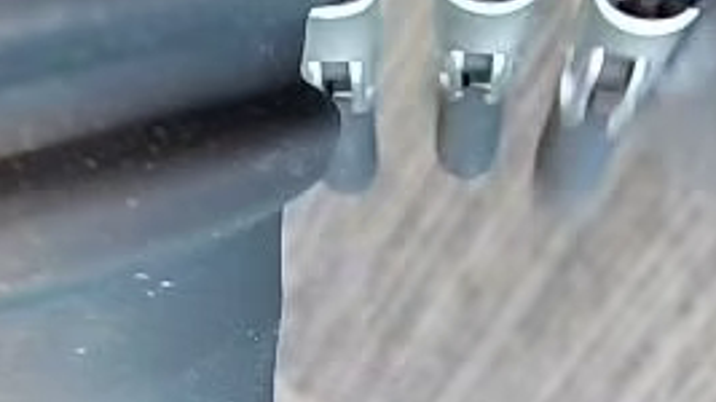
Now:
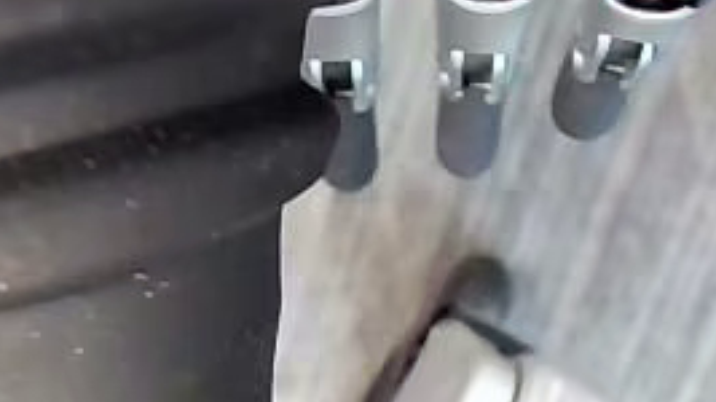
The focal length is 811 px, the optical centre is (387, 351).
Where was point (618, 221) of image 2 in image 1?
[572, 255]
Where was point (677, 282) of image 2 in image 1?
[615, 330]
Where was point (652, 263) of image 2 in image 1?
[596, 306]
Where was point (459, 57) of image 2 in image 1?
on the gripper
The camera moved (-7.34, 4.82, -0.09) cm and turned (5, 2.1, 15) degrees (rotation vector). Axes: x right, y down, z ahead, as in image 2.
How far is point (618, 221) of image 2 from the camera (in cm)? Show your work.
In image 1: (572, 255)
Lens distortion: small
With the camera's turn undone = (572, 255) rotated by (-5, -2.1, -15) degrees = (518, 286)
Disparity in x = 518 - 618 = -100 px
Pixels from centre = 518 - 387 = 131 px
Depth = (focal length * move right - pixels from centre * move ahead) / disparity = (811 * (-7.34) - 131 * (-0.09)) / (-100) = (-5952.74 - (-11.79)) / (-100) = -5940.95 / (-100) = 59.4 cm
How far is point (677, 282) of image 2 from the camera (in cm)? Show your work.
In image 1: (615, 330)
Lens distortion: small
With the camera's turn undone = (615, 330) rotated by (-5, -2.1, -15) degrees = (579, 346)
Disparity in x = 579 - 677 = -98 px
Pixels from centre = 579 - 387 = 192 px
Depth = (focal length * move right - pixels from centre * move ahead) / disparity = (811 * (-7.34) - 192 * (-0.09)) / (-98) = (-5952.74 - (-17.28)) / (-98) = -5935.46 / (-98) = 60.6 cm
